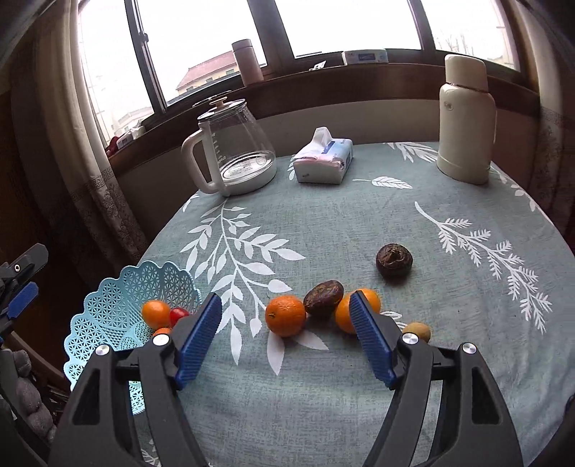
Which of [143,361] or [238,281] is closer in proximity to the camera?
[143,361]

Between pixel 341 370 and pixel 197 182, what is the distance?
1.336 ft

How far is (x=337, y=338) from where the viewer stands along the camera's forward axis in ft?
0.622

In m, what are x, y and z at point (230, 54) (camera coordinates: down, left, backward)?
(-0.681, 0.205, -0.597)

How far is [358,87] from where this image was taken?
50.3cm

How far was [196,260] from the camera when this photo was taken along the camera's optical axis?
1.060 ft

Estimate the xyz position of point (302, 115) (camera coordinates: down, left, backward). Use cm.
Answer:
(-36.3, -5.1, -58.8)

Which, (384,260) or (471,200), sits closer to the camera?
(384,260)

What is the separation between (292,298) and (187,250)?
0.736ft

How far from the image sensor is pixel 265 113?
605mm

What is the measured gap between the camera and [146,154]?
2.378 feet

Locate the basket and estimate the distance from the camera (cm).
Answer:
(108,309), 23.2 cm

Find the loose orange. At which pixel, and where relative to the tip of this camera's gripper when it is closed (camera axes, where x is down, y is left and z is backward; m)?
(286, 315), offset (0.035, 0.001, -0.063)

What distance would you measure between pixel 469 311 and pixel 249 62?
0.755 meters

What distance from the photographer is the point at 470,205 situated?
261 millimetres

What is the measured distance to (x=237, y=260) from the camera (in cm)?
30.7

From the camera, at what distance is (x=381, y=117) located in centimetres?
54.5

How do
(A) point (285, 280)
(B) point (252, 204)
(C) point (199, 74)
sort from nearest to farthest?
1. (A) point (285, 280)
2. (B) point (252, 204)
3. (C) point (199, 74)

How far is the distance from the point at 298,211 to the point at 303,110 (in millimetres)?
406
